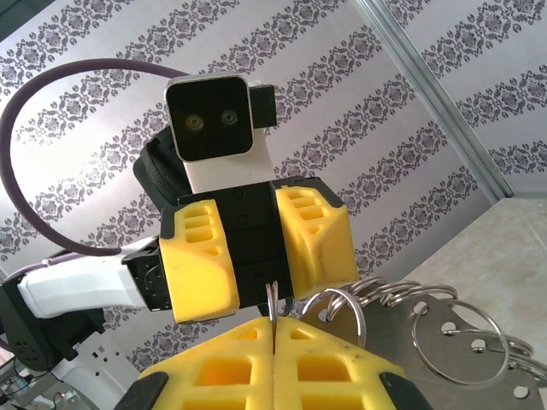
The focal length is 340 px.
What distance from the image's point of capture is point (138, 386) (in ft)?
0.196

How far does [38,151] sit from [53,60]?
0.645 ft

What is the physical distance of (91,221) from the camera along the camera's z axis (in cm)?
73.9

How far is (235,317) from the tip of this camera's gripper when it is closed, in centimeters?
72.2

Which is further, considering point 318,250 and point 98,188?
point 98,188

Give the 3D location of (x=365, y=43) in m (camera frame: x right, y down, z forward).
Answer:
(0.210, -0.378, 0.766)

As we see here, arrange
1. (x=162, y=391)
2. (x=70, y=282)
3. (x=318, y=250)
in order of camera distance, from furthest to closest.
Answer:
(x=70, y=282), (x=318, y=250), (x=162, y=391)

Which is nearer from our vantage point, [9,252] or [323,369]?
[323,369]

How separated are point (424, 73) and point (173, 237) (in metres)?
0.799

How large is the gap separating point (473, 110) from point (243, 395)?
831 millimetres

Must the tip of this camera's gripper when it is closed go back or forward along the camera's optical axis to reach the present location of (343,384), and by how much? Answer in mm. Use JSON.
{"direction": "back", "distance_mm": 33}

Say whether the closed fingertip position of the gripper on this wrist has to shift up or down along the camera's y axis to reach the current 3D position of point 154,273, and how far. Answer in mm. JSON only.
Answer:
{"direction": "down", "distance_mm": 21}

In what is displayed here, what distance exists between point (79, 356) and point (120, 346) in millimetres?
384

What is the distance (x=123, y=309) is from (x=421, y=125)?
2.658 ft

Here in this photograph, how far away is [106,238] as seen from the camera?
29.30 inches

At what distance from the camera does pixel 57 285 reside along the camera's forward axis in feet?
1.182

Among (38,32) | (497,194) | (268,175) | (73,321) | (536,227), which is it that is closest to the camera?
(268,175)

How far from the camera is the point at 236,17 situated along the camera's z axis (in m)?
0.735

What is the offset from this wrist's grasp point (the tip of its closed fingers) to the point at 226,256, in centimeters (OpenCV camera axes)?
(-1.7, -1.8, 2.6)

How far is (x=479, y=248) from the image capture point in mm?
656

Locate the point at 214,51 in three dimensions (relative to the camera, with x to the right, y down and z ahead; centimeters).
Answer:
(-13.1, -34.6, 73.7)

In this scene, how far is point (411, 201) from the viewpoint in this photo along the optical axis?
0.801 m

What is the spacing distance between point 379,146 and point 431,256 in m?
0.276

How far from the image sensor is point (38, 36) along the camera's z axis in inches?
27.55

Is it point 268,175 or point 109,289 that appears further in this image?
point 109,289

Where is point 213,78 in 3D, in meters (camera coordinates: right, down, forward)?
(-0.031, -0.067, 0.172)

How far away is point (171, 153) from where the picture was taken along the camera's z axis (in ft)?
0.819
